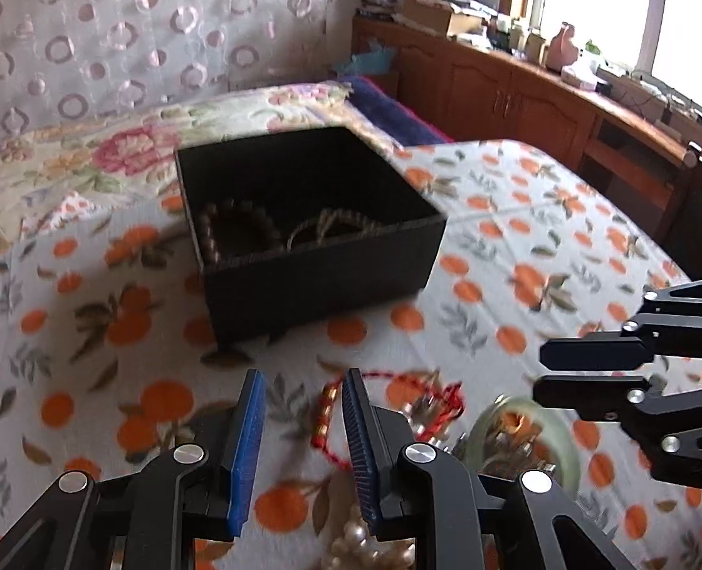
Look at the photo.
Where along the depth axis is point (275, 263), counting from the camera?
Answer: About 0.165 metres
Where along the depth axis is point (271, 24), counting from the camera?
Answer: About 1.672 metres
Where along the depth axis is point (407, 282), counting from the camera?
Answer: About 0.221 metres
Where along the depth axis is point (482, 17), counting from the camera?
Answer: About 1.436 metres
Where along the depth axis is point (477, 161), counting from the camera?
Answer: About 0.380 metres
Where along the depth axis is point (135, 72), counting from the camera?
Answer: About 1.490 metres
